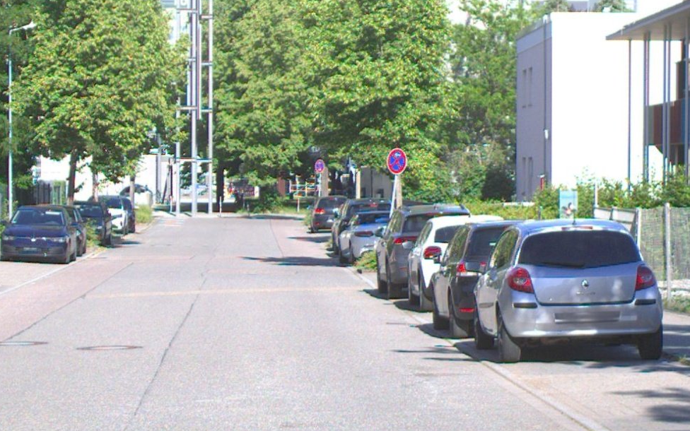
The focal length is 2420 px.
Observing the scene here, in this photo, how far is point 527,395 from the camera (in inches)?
838

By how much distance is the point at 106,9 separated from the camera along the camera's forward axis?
7348 centimetres

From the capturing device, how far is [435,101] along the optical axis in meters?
57.8

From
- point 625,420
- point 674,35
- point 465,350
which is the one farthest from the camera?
point 674,35

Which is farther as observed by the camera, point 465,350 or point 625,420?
point 465,350

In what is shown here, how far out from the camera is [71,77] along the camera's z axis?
2823 inches

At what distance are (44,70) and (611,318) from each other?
167 feet

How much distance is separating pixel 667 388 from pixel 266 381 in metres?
3.90

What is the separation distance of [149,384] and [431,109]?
115ft

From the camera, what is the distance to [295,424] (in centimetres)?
1842

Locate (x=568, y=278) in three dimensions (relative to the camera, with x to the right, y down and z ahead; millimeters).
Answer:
(2286, 640, 24920)

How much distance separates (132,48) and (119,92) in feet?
6.36

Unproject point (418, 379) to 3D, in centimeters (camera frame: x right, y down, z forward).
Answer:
(72, 157, 2343)

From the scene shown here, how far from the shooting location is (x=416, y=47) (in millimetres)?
57264

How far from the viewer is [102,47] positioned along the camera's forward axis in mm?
72505

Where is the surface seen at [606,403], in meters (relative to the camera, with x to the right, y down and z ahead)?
(2.16, 1.54, 19.98)

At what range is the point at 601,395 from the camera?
20744mm

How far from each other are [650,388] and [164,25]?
53.4 m

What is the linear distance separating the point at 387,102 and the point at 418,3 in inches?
96.6

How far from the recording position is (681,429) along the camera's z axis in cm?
1758

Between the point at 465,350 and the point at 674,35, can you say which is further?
the point at 674,35

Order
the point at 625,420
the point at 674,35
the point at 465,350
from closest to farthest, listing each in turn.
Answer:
the point at 625,420 → the point at 465,350 → the point at 674,35
